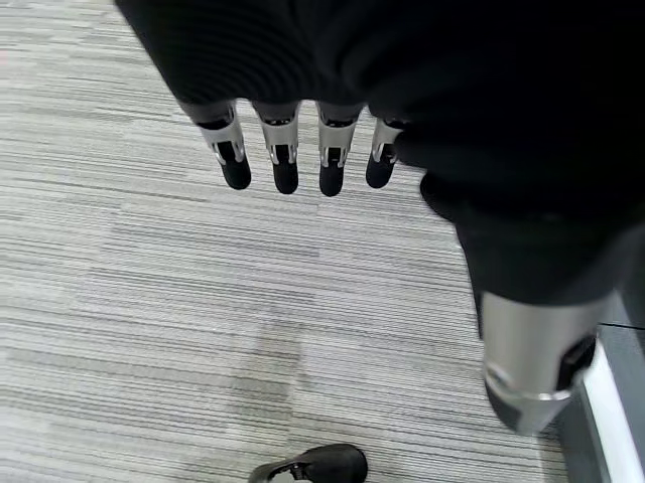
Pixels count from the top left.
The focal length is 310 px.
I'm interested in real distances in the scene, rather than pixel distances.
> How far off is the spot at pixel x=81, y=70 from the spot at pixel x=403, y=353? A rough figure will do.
Around 1.33 m.
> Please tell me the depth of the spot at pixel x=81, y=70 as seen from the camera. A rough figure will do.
1.04 m, roughly.
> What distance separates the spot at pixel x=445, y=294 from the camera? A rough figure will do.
Roughly 0.68 m.
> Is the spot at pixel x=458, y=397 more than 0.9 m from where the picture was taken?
No
